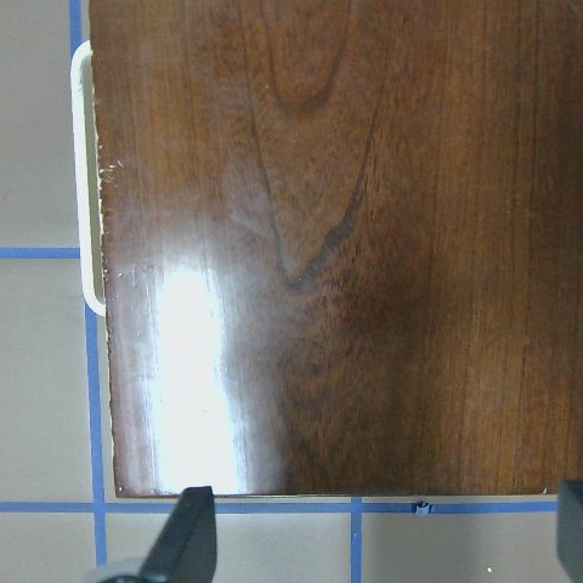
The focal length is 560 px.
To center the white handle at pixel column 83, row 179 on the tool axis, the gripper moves 17.5 centimeters to the left and 10.7 centimeters up.
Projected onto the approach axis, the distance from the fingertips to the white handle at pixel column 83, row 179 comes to 20.8 centimeters.
